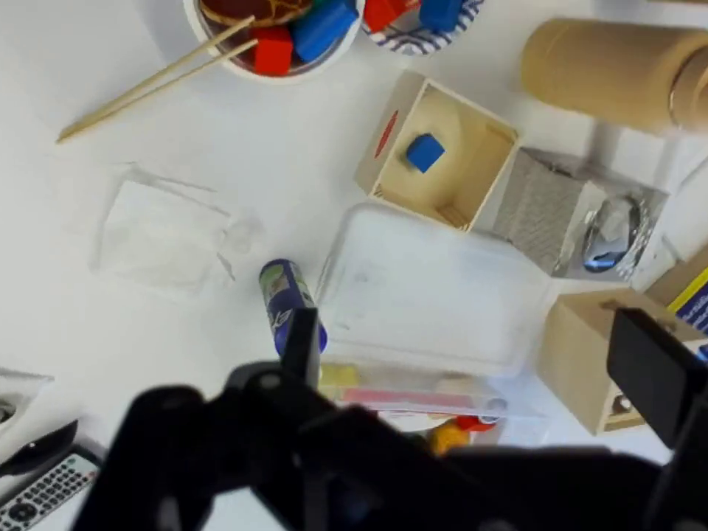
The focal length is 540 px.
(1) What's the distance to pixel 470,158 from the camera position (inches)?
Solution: 24.7 in
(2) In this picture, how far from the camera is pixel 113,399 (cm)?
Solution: 64.5 cm
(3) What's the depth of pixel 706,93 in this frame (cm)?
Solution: 40.6 cm
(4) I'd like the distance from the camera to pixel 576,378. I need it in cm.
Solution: 72.3 cm
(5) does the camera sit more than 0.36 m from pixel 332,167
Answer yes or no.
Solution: yes
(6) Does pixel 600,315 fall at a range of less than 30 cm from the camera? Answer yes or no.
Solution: no
